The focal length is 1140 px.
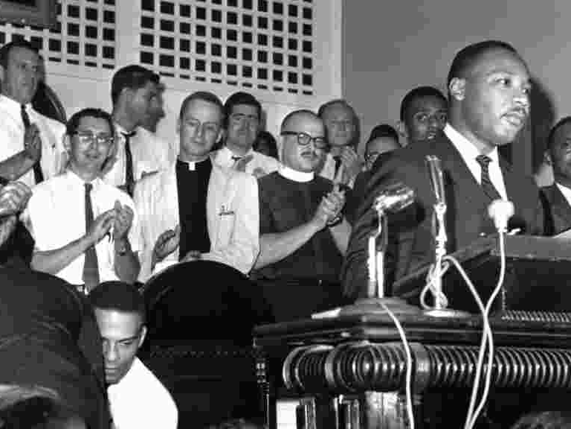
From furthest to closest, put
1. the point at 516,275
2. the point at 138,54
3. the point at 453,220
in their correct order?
the point at 138,54
the point at 453,220
the point at 516,275

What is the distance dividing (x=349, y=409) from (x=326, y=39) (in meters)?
7.95

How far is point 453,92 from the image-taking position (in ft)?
13.8

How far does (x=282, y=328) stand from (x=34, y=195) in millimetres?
3543

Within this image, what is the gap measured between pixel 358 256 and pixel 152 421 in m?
1.40

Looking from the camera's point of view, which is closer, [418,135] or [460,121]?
[460,121]

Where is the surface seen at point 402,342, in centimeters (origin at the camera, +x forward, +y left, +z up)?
(265, -27, -30)

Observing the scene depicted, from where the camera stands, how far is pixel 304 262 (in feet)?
21.2

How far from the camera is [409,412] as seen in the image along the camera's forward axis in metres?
2.59

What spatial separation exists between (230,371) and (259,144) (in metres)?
3.40

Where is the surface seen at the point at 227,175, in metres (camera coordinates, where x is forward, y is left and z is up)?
(6.90, 0.35, 0.24)

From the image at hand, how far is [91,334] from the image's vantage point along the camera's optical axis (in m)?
3.04

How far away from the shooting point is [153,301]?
17.0 feet

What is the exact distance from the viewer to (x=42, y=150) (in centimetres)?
753

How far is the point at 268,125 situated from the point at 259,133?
132 cm

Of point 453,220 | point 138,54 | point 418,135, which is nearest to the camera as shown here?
point 453,220

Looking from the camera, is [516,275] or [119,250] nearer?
[516,275]

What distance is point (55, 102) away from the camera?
8.49 m

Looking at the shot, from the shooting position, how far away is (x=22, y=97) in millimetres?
7442

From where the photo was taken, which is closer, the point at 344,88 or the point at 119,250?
the point at 119,250

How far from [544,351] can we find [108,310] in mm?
2166

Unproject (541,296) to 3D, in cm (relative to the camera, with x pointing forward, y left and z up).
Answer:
(287, -64, -20)

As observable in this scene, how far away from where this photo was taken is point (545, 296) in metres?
2.87
